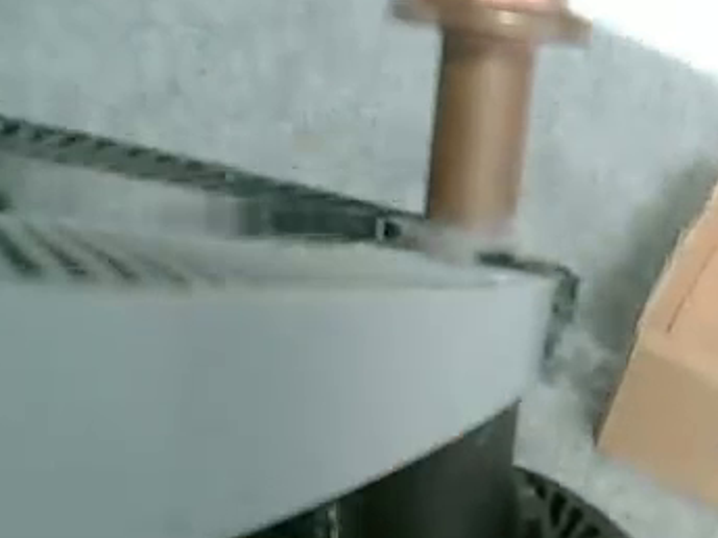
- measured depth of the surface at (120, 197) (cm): 10.5
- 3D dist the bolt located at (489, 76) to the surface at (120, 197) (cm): 4.2
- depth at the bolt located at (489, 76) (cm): 9.3
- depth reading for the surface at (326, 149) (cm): 39.4
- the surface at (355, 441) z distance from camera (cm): 6.6
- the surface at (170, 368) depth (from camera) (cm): 5.6
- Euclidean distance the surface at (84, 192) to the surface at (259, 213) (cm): 1.9
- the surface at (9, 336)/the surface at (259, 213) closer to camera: surface at (9, 336)
